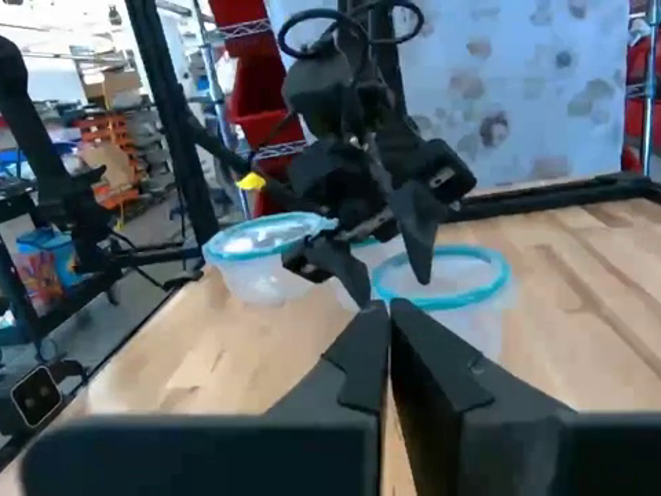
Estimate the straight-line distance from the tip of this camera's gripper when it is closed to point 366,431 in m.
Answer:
0.07

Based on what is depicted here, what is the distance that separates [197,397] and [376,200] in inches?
9.17

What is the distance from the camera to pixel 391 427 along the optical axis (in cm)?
32.3

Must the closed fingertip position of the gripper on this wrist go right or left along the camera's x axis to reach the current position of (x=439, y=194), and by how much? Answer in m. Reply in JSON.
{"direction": "right", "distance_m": 0.083}

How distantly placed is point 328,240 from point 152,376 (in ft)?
0.73

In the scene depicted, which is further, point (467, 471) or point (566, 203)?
point (566, 203)

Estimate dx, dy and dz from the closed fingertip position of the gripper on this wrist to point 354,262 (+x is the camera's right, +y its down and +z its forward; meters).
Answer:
(0.006, -0.006, 0.284)

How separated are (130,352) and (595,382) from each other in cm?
45.5

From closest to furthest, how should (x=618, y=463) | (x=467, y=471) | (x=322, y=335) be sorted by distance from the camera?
(x=618, y=463)
(x=467, y=471)
(x=322, y=335)

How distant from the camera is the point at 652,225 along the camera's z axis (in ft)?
1.78

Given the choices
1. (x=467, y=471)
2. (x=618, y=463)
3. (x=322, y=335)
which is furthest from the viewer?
(x=322, y=335)

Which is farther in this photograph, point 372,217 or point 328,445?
point 372,217

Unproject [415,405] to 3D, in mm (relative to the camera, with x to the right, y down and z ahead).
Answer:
(15, 28, 80)

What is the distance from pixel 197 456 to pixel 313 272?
381mm

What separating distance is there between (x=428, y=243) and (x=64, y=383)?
14.67 inches

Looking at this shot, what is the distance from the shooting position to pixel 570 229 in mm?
581

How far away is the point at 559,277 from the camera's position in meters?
0.47

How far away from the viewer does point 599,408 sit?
29.1 cm

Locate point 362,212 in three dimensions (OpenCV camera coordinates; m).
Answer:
(0.029, -0.031, 0.402)

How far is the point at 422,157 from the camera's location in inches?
14.63

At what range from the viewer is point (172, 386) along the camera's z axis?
16.51 inches

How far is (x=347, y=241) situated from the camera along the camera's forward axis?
1.348 feet

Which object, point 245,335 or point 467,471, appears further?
point 245,335

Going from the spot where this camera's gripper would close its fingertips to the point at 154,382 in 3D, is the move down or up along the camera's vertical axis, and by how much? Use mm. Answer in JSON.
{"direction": "down", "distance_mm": 109}

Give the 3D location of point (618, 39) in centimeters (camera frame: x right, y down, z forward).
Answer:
(55.9, -40.4, 83.9)

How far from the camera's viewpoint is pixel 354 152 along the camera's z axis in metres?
0.37

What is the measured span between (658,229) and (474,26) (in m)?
0.54
